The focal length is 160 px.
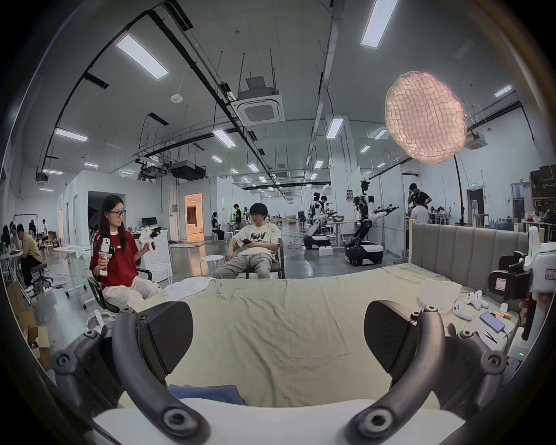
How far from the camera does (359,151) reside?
6515mm

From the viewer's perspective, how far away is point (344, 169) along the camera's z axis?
19.195ft

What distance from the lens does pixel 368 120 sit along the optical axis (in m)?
5.501

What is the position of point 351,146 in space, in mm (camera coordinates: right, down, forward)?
(2938, -3080, 5782)

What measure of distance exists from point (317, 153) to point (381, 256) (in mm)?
5741

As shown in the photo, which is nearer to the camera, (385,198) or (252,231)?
(252,231)

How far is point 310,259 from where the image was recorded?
3.483m

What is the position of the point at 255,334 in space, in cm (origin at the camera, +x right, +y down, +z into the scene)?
(-9.5, 45.9, 56.9)

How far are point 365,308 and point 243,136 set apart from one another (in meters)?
5.386

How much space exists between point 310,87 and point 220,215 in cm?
609.7

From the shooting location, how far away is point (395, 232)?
277.6cm

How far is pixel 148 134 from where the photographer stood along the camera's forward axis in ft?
16.967

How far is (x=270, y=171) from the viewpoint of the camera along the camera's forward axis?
7.899m

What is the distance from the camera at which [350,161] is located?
19.033 ft

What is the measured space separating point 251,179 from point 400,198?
22.121 feet

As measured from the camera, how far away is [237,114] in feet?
9.953

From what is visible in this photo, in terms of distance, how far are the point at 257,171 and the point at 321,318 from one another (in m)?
7.787

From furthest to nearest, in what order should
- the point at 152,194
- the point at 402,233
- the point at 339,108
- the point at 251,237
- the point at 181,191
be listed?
the point at 181,191 > the point at 152,194 > the point at 339,108 > the point at 402,233 > the point at 251,237

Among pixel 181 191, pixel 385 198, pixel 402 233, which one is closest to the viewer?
pixel 402 233

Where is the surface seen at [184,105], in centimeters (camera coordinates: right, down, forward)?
(-332.4, -412.0, 418.7)

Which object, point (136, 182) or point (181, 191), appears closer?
point (136, 182)

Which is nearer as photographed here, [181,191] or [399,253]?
[399,253]

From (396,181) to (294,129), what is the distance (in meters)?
5.282
